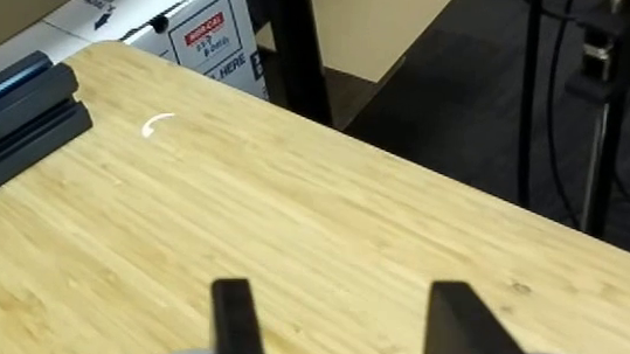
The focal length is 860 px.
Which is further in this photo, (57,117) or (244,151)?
(57,117)

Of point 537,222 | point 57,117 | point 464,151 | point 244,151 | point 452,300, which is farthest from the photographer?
point 464,151

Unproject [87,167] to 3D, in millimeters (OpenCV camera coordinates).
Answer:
(-136, -6, 501)

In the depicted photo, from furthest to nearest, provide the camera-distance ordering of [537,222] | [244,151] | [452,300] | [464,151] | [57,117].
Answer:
[464,151], [57,117], [244,151], [537,222], [452,300]

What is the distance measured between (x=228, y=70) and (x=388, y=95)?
0.83 m

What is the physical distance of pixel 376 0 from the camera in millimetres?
1465

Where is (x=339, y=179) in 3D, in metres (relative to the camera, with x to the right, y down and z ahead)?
(0.012, 0.002, 0.452)

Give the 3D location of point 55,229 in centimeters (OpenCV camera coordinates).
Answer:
(-14.3, 2.9, 46.0)

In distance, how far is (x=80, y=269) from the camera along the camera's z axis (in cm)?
43.1

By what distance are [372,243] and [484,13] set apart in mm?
1571

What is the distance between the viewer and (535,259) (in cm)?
38.8

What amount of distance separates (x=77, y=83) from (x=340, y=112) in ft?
2.69

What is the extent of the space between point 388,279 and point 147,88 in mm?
244

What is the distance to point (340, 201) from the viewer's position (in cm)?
43.7

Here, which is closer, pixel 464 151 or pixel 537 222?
pixel 537 222

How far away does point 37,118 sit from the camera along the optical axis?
0.52 meters

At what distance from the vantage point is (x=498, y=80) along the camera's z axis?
1.71 meters

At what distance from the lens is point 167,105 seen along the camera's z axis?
538 mm

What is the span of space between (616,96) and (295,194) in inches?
6.36

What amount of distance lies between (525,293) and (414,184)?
0.09 metres

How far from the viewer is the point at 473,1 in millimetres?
1941

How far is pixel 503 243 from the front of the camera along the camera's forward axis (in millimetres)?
398
